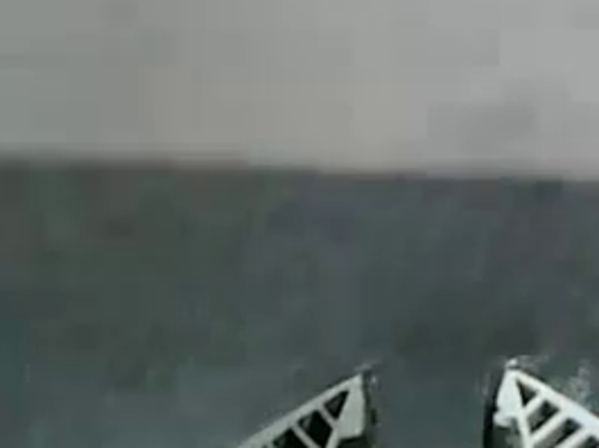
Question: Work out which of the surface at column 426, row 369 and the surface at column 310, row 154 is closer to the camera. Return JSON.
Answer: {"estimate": "surface at column 426, row 369"}

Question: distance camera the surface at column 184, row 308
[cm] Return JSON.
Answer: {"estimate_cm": 50.4}

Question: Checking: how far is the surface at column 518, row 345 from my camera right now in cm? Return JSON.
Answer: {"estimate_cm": 46.1}

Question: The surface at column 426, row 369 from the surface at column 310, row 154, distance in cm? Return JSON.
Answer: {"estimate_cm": 13.6}

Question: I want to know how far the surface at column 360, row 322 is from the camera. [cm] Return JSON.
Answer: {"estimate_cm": 48.3}

